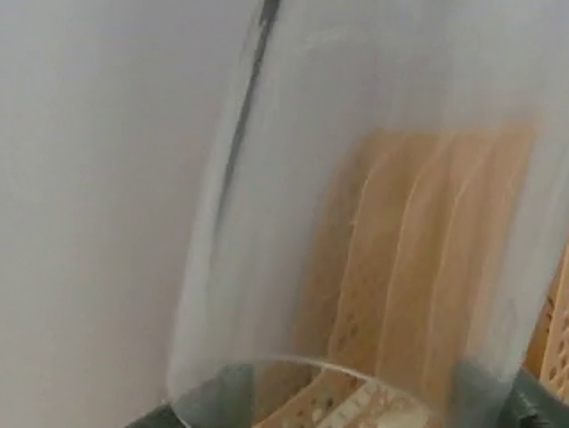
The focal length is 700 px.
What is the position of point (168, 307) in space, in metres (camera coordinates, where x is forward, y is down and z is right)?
(0.718, 0.095, -0.115)

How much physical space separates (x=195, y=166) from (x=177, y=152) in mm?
25

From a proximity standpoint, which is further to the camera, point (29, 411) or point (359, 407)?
point (29, 411)

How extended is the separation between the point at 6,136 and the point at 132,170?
4.49 inches

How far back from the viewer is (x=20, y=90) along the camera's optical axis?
1.925ft

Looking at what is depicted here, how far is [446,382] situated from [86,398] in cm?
62.0

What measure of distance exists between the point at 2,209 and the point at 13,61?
11.6 centimetres

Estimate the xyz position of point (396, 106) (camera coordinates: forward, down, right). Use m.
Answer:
(0.109, -0.017, 0.017)

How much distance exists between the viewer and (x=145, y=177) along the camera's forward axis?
2.209 feet

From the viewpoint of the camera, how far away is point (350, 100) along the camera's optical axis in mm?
110

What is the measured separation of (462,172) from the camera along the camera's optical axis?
111 mm

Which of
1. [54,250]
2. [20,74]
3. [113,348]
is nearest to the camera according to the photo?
[20,74]

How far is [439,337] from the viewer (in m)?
0.11

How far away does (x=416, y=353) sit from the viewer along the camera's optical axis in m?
0.11

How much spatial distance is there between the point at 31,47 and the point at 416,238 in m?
0.54

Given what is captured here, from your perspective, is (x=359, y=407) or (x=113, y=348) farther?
(x=113, y=348)

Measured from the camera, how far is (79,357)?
2.182 ft

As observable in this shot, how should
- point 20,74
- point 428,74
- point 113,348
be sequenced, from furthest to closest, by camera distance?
1. point 113,348
2. point 20,74
3. point 428,74

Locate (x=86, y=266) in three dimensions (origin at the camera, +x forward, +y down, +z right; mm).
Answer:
(652, 49, -176)

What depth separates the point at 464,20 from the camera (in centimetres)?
10.8

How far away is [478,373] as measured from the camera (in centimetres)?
11.6

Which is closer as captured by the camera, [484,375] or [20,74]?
[484,375]

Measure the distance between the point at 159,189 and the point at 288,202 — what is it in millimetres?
587
